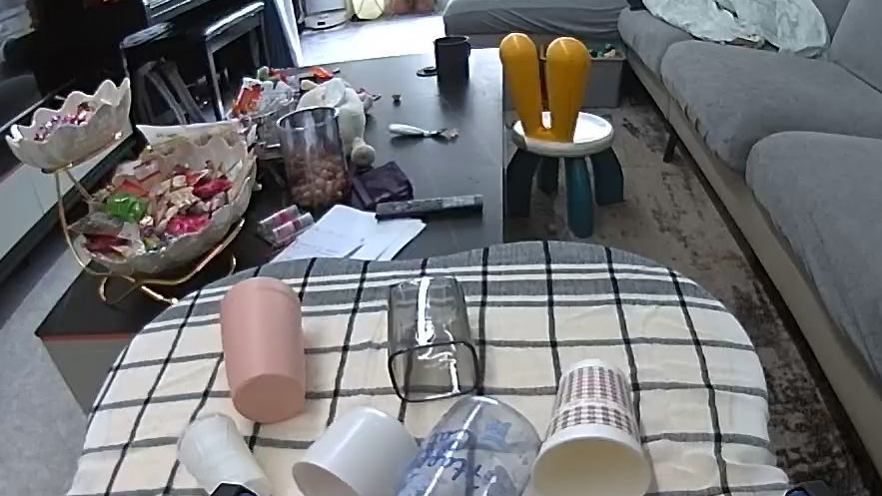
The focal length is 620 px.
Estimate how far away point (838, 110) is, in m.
1.219
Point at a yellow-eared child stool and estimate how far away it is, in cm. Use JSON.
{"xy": [562, 147], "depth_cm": 143.5}
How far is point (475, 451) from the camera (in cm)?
35.0
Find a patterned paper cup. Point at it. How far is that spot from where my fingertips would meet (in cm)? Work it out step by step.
Where the fingertips would meet: pixel (525, 483), depth ≈ 12.9 cm
Patterned paper cup: pixel (592, 438), depth ≈ 35.0 cm
Ahead = object depth − fingertip depth = 35.0 − 12.9 = 22.1 cm
Right of the fingertips ≈ 4.1 cm
Down from the fingertips ≈ 3.5 cm
Straight-line distance = √(ahead² + right² + down²) = √(22.1² + 4.1² + 3.5²) = 22.7 cm
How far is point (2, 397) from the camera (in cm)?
114.3
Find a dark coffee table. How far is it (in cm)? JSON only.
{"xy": [452, 167], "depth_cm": 100.7}
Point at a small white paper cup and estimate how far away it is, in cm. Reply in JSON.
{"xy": [220, 451], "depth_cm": 37.6}
